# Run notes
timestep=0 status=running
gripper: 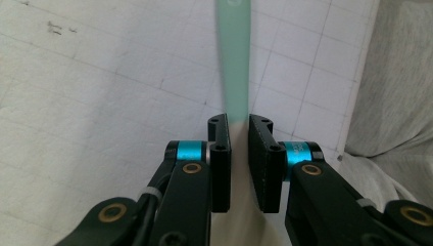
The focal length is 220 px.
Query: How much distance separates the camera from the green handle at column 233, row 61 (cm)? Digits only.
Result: 11.8
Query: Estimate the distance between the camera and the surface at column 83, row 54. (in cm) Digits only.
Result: 11.6
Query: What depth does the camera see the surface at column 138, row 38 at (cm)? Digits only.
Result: 11.9
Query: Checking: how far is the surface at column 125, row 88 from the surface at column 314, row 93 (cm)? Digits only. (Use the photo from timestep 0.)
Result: 10.0
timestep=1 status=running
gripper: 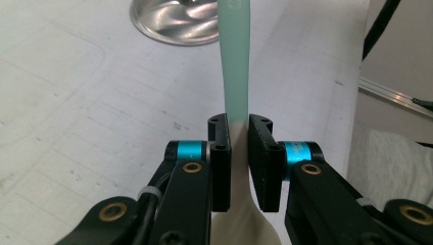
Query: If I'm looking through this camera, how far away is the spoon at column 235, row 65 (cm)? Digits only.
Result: 9.6
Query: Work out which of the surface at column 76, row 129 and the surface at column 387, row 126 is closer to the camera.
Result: surface at column 76, row 129
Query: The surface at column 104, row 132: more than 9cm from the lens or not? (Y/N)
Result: Y.
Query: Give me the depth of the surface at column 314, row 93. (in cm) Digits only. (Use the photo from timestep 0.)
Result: 11.8
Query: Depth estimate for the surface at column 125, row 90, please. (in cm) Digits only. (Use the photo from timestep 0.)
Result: 11.4
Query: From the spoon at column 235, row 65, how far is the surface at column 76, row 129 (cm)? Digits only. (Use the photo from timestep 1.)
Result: 17.9
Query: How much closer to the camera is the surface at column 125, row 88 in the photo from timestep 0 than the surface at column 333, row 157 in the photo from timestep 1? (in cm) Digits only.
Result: 10.1
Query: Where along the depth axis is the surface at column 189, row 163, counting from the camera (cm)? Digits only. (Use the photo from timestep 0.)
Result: 7.2
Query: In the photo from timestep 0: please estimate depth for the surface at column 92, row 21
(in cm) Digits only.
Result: 11.9
